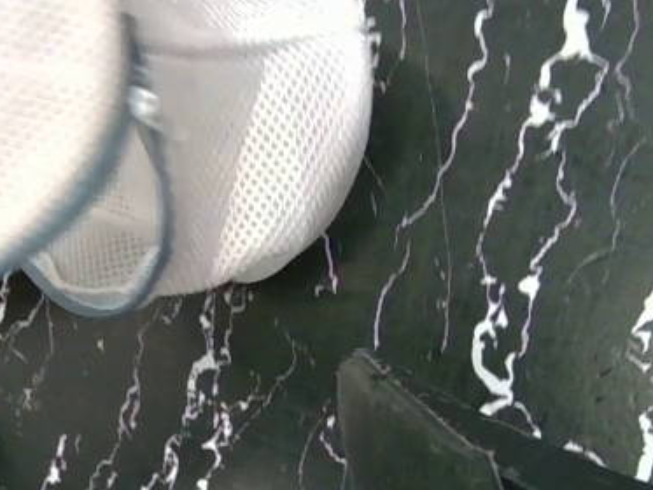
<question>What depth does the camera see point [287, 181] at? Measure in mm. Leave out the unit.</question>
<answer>279</answer>
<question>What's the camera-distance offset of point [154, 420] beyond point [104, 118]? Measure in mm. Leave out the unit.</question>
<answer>151</answer>
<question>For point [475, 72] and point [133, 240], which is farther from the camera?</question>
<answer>point [475, 72]</answer>
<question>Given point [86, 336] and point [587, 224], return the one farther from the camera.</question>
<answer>point [86, 336]</answer>
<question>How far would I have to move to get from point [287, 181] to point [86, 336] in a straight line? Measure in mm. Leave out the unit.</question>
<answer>184</answer>
